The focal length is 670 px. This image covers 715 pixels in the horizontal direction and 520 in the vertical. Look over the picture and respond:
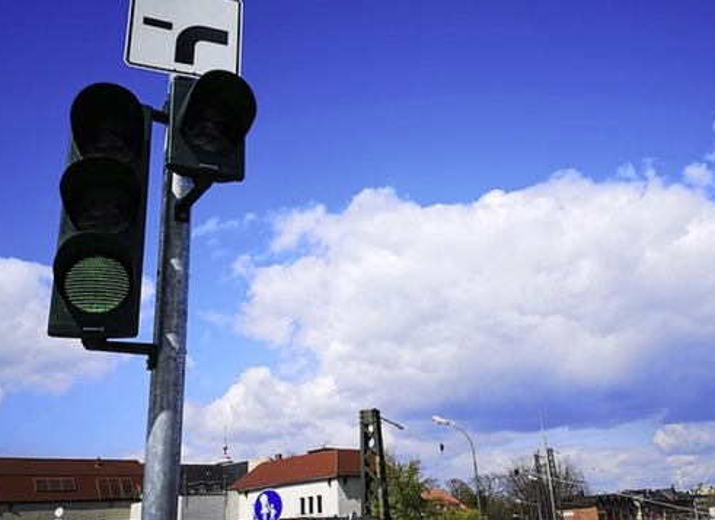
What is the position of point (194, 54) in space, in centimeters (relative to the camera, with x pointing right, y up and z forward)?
(-76, 96, 313)

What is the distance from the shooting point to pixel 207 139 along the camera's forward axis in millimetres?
2664

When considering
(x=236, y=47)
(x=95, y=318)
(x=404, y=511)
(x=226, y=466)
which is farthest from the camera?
(x=226, y=466)

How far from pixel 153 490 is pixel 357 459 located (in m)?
58.7

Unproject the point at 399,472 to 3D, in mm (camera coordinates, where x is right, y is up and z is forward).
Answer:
(3092, -15392, 49288)

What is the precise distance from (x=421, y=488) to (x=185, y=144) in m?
50.1

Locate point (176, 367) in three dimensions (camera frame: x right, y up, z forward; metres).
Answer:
(-0.67, -0.40, 2.53)

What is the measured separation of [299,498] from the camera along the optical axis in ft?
196

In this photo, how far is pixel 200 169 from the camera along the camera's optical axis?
8.47 feet

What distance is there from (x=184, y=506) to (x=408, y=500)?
76.5ft

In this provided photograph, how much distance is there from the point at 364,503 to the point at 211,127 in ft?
66.5

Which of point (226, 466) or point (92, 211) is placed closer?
point (92, 211)

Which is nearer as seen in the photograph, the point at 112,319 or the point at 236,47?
the point at 112,319

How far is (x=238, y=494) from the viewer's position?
66.4 m

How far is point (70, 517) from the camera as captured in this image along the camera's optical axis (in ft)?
200

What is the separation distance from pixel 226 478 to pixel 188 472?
407cm

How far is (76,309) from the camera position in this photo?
94.6 inches

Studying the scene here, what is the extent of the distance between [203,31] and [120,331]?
5.03 ft

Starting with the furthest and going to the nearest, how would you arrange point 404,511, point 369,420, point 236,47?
point 404,511
point 369,420
point 236,47

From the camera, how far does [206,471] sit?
73.8 meters

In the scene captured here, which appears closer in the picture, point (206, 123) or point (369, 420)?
point (206, 123)

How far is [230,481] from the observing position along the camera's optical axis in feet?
240

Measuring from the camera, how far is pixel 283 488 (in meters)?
61.1
